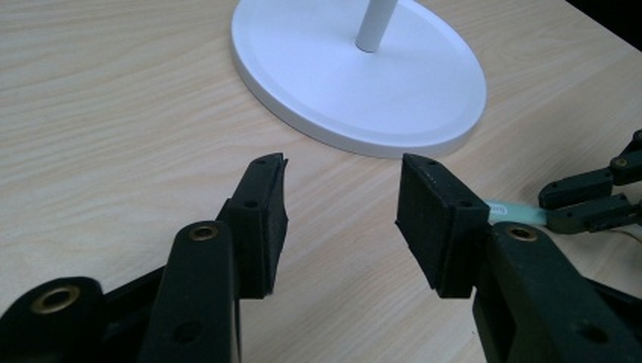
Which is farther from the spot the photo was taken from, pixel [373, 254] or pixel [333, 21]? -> Pixel [333, 21].
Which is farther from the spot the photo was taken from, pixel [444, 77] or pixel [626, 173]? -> Pixel [444, 77].
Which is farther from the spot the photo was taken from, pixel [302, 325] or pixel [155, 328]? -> Pixel [302, 325].
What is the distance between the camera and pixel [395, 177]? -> 8.3 in.
